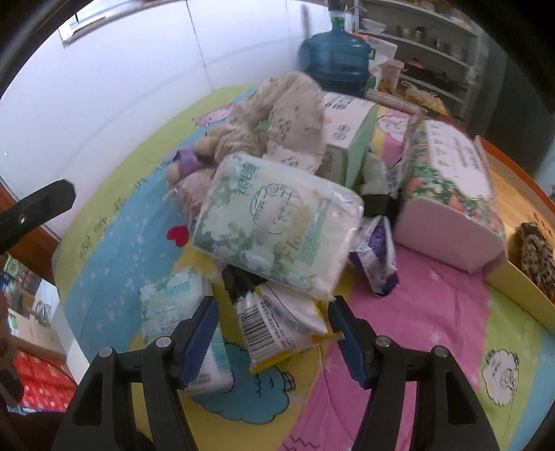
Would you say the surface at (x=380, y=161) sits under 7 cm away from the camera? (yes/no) No.
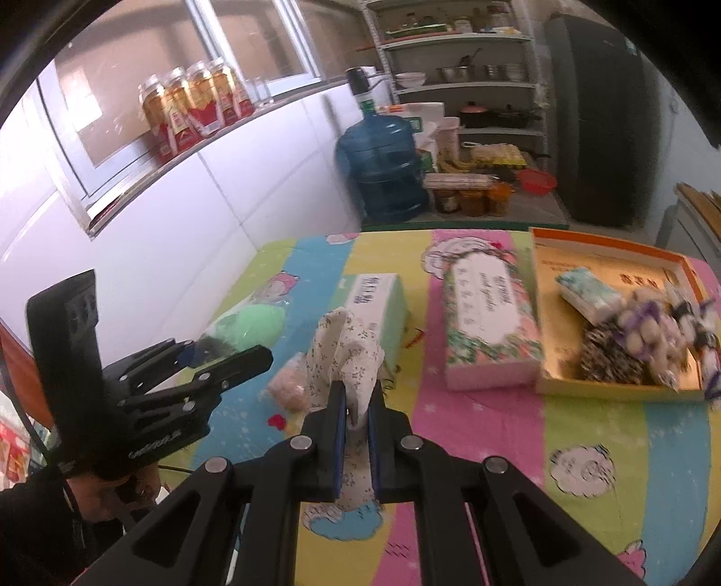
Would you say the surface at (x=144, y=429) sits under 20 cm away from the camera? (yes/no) Yes.
